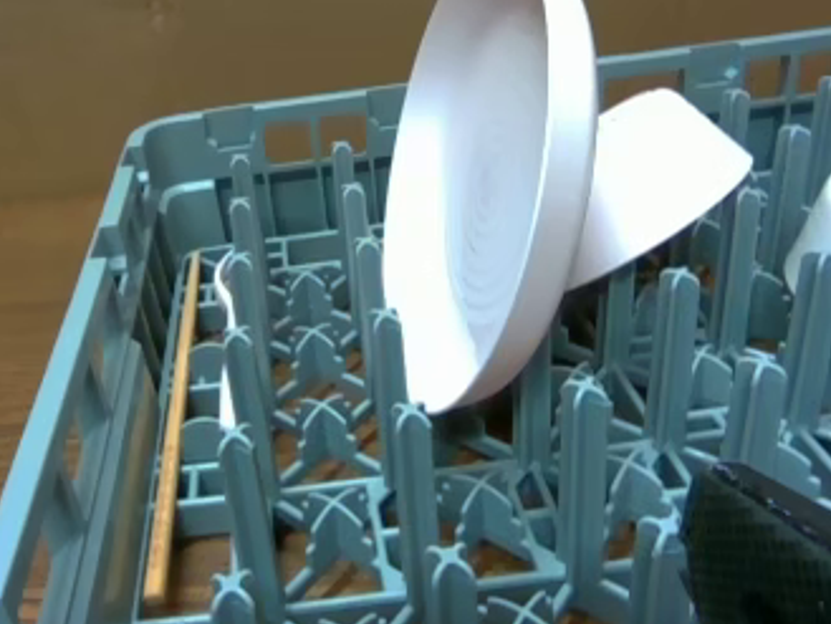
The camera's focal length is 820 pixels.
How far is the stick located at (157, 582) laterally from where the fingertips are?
I'd say 0.047 meters left.

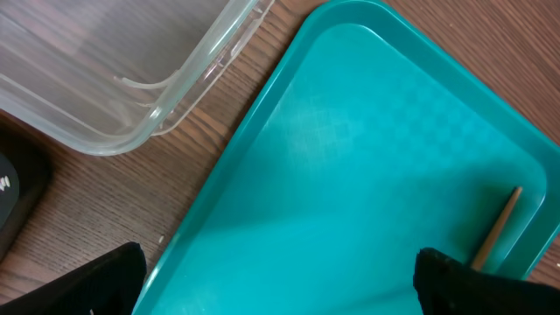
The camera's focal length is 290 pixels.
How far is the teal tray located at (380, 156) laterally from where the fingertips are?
I'd say 0.083 meters right.

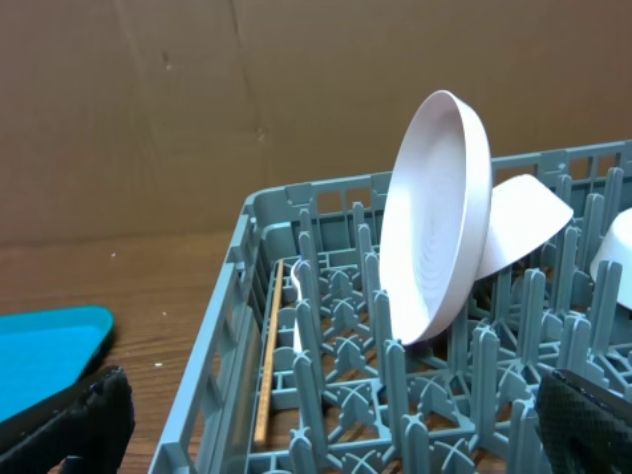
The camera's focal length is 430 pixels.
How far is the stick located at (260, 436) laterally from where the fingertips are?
I'd say 0.047 meters left.

